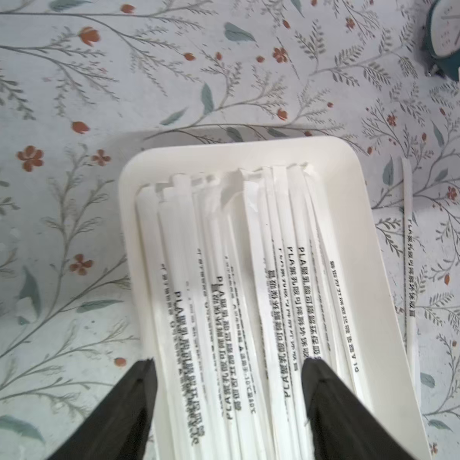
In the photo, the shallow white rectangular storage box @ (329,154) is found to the right of the gripper.
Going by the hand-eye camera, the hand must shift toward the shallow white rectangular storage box up.
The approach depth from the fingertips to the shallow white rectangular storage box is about sixteen centimetres.
